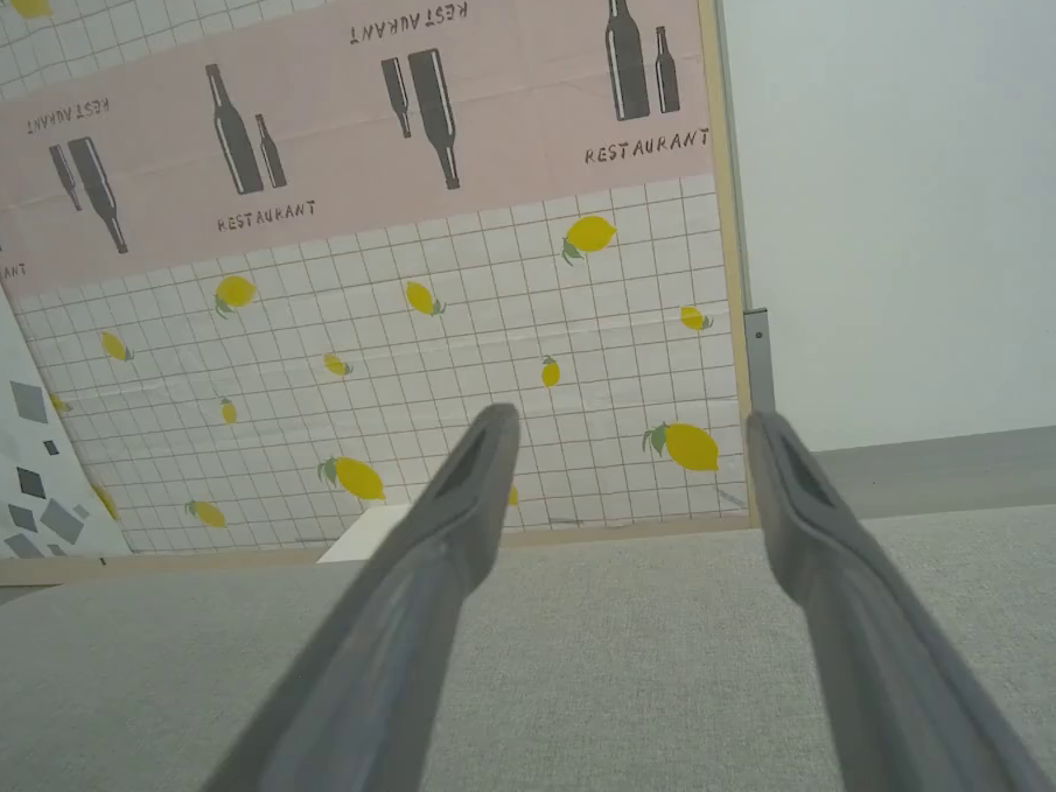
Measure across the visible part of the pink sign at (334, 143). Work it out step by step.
True size ≈ 29.4 cm
Opposite edges: (310, 11), (350, 230)
Size in pixels = √((350 - 310)² + (230 - 11)²) = 223 px
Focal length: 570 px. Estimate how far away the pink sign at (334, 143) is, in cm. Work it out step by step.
Distance from the camera = focal length · true size / size in pixels = 570 · 29.4 / 223 = 75.1 cm
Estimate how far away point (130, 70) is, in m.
0.810
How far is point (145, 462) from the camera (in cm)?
103.9
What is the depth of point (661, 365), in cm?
85.0
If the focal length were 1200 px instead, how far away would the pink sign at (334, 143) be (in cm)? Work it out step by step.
Distance from the camera = focal length · true size / size in pixels = 1200 · 29.4 / 223 = 158.2 cm
